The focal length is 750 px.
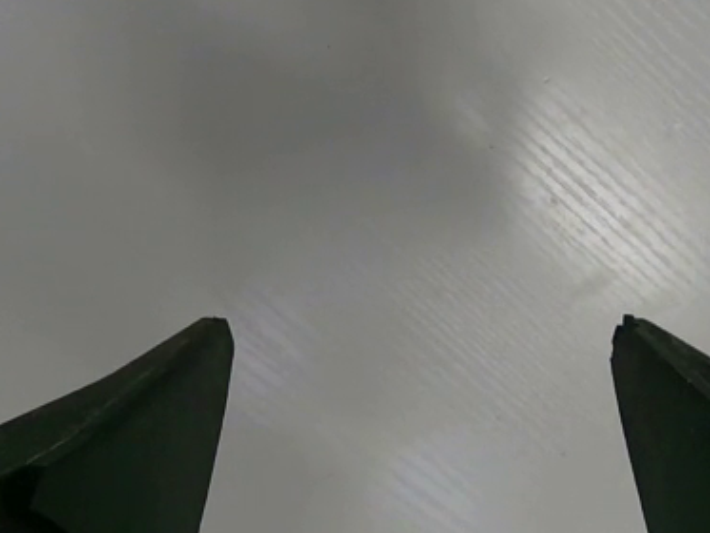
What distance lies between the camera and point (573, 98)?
248 millimetres

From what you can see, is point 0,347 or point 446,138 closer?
point 446,138

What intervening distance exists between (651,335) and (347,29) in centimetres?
16.2

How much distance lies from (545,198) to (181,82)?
0.13 meters

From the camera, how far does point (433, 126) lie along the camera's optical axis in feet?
0.84

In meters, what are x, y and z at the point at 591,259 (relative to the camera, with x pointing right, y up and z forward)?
(0.086, 0.002, 0.266)

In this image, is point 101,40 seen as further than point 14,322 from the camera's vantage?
No

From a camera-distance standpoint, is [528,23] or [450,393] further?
[450,393]

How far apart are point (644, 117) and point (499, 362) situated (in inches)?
4.11

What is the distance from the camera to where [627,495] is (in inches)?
11.65

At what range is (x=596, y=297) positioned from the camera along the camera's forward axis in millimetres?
270

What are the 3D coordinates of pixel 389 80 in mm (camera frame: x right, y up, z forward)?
(12, 63, 252)

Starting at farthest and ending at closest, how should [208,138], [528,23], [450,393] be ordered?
[450,393] > [208,138] > [528,23]

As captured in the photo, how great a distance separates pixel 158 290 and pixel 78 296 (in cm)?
3.0

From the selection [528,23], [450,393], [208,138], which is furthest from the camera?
[450,393]

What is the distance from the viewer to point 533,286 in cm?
27.1

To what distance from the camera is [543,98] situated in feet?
0.82

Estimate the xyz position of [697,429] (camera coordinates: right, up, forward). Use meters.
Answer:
(0.048, -0.023, 0.101)

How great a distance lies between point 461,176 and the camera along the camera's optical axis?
26.0cm

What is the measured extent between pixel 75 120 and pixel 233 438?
132mm

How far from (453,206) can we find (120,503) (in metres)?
0.18

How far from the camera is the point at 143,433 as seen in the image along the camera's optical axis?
10.7 centimetres

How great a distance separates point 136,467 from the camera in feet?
0.34
